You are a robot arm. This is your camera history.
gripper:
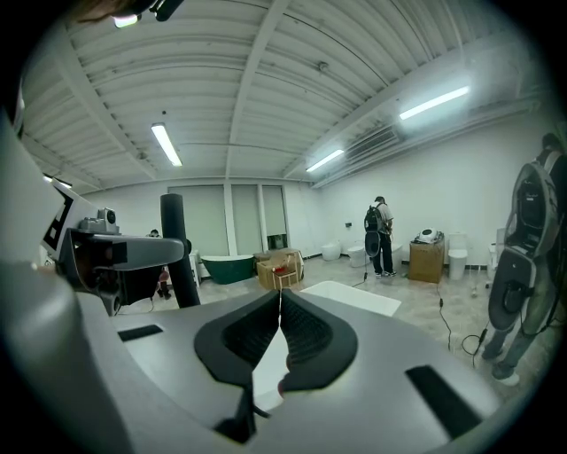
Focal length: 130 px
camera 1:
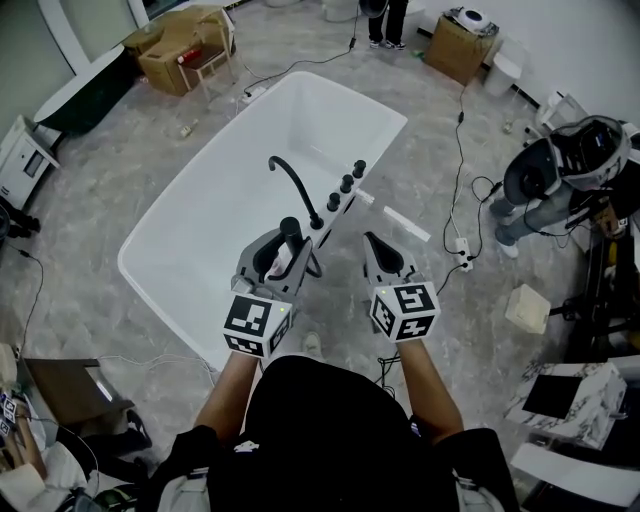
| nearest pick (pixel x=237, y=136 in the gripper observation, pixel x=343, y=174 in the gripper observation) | pixel x=237, y=136 in the gripper observation |
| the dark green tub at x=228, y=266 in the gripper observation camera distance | 2.83 meters |
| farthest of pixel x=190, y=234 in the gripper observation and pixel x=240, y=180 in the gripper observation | pixel x=240, y=180 in the gripper observation |
